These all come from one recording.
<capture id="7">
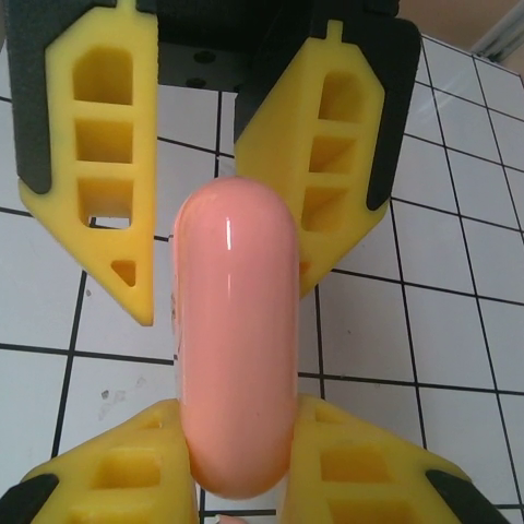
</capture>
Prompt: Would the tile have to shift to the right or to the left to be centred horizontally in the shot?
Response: right

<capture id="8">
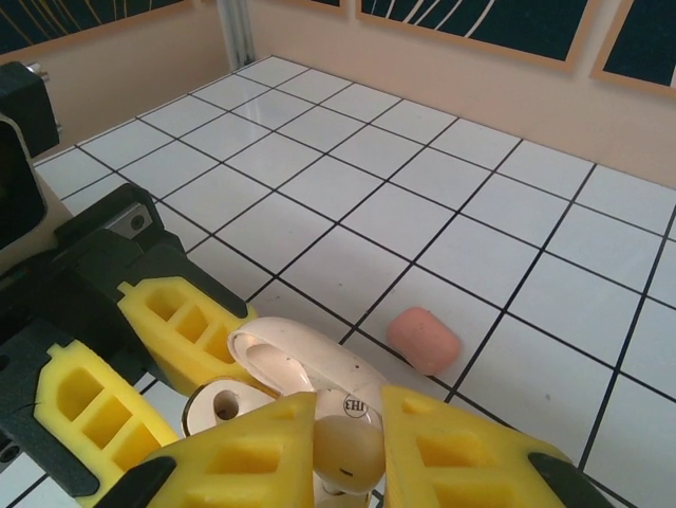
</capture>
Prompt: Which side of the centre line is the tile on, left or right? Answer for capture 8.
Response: right

